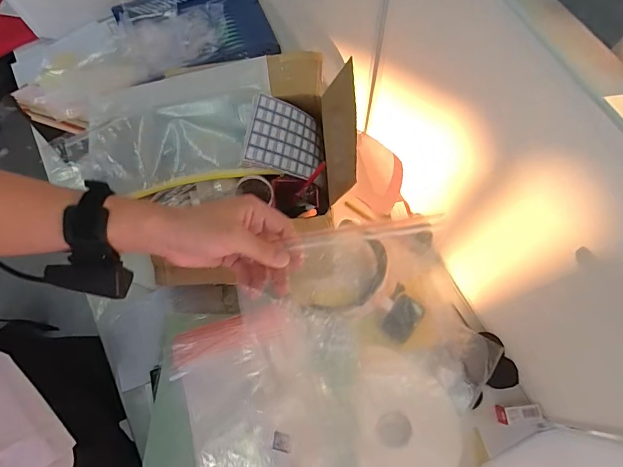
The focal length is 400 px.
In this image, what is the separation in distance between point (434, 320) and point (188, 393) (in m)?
0.40

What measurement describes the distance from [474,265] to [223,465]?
1.546 ft

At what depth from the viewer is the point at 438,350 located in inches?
25.43

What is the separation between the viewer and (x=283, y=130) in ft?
2.12

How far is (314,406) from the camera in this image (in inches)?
22.78

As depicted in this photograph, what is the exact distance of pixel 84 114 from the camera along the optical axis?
2.575 feet

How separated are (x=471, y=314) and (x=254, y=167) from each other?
0.43 m

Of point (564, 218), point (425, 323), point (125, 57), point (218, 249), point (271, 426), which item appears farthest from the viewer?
point (125, 57)

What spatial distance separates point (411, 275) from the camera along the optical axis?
699 millimetres

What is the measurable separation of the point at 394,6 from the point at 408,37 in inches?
1.72

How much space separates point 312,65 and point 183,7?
1.526ft

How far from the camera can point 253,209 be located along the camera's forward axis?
15.19 inches

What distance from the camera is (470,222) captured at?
59.1 cm

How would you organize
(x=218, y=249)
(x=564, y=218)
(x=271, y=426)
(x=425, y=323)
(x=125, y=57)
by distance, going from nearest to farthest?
(x=218, y=249)
(x=564, y=218)
(x=271, y=426)
(x=425, y=323)
(x=125, y=57)

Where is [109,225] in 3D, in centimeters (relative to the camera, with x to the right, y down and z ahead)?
(-18.5, -0.7, 36.6)

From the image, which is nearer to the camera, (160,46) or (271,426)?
(271,426)

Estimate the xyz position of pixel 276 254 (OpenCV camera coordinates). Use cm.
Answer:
(-3.4, 2.0, 38.6)

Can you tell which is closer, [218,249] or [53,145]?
[218,249]

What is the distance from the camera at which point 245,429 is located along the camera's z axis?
56.7 cm

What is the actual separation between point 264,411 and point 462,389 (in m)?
0.30

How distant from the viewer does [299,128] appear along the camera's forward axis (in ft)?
2.17

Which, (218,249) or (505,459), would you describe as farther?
(505,459)

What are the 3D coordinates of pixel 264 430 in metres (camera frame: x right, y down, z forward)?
(-0.067, 0.279, 0.568)
